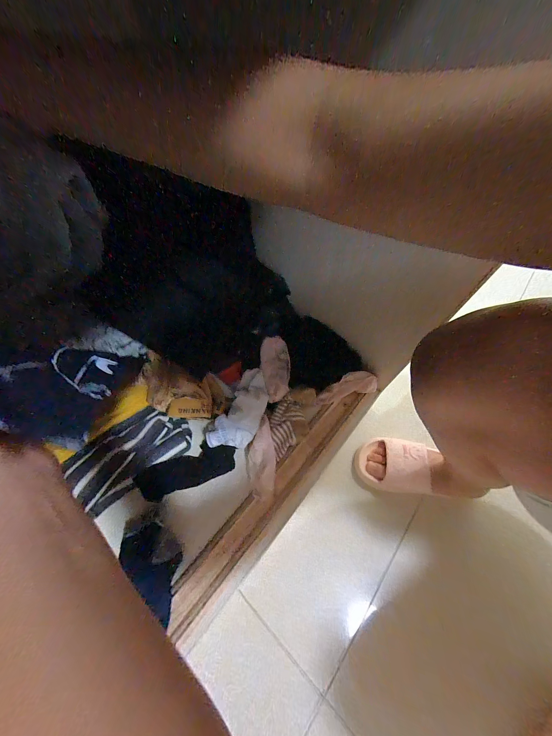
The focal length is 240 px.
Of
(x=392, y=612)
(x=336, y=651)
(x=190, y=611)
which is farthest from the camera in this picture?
(x=392, y=612)

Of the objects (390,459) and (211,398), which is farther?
(390,459)

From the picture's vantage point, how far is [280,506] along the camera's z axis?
0.389 metres

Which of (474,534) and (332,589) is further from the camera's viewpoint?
(474,534)

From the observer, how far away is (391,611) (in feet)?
1.460

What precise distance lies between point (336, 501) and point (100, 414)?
0.476m

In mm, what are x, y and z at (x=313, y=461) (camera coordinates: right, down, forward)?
(66, 166, 428)

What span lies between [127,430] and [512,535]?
759 mm

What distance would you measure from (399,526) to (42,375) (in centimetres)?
68.6

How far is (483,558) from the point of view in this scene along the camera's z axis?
0.481 meters

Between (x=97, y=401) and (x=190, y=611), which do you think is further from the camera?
(x=97, y=401)

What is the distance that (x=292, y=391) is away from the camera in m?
0.457

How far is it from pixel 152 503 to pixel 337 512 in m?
0.351

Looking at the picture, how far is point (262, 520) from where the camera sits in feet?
1.238

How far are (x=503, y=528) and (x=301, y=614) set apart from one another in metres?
0.428

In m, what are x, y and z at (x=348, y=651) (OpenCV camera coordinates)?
(0.122, 0.473, 0.400)

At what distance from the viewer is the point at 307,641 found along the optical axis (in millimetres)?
394

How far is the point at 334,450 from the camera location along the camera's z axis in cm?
44.0

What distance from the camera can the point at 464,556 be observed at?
486 mm

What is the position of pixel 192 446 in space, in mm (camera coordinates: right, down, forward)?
(-153, 144, 438)

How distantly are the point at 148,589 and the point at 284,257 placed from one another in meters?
0.532

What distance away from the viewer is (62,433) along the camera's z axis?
1.202ft

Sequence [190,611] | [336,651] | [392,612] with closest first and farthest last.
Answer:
[190,611]
[336,651]
[392,612]
